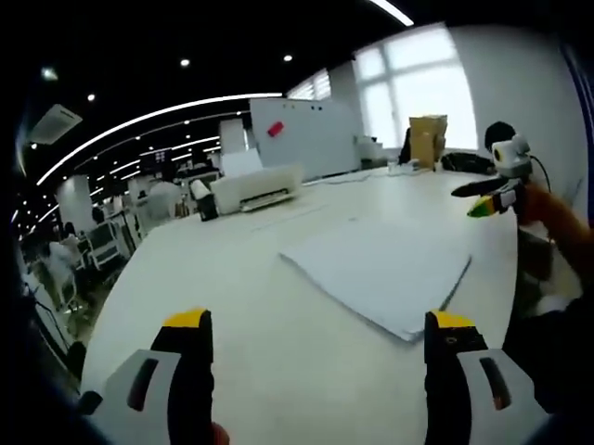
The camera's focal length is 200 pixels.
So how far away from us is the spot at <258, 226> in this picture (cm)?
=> 55.4
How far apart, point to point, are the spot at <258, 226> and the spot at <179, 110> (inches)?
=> 186.7
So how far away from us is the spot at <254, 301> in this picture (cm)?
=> 24.8
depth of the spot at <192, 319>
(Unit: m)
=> 0.081
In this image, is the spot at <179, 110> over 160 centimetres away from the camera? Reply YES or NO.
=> YES
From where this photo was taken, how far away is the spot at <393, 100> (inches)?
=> 85.7
